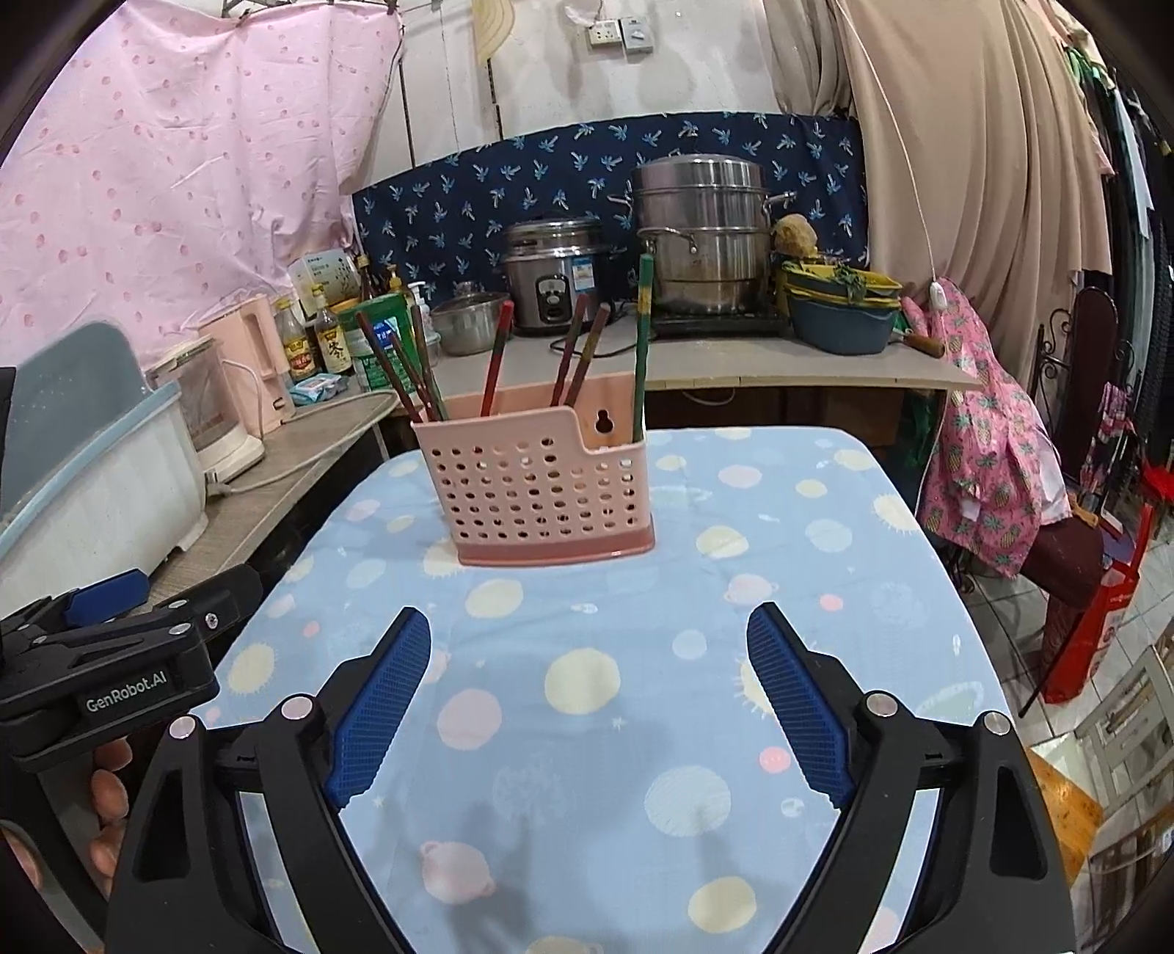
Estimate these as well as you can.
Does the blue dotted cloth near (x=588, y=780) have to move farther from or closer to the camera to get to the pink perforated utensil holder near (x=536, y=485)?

Farther

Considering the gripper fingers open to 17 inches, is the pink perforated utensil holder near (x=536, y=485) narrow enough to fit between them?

Yes

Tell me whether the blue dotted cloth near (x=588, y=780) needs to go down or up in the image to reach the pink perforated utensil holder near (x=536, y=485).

Up

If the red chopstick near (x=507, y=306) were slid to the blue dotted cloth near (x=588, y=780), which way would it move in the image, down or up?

Down

